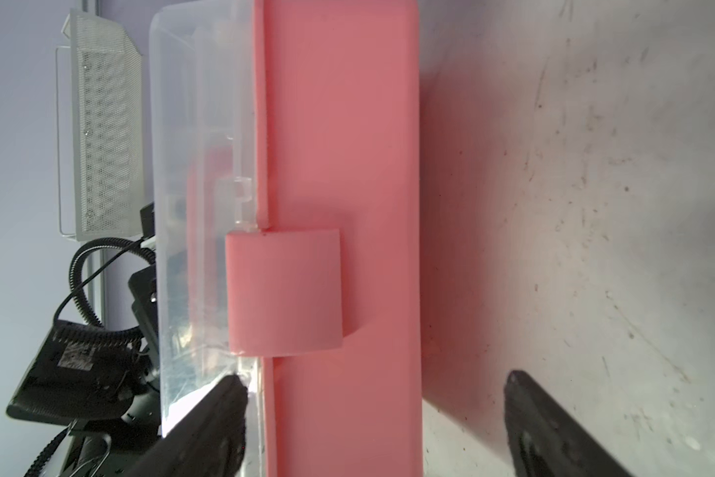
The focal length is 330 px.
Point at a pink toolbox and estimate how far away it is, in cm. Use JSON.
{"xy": [285, 73], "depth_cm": 13.8}
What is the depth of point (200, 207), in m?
0.150
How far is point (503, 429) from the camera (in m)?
0.181
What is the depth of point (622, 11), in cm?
12.2
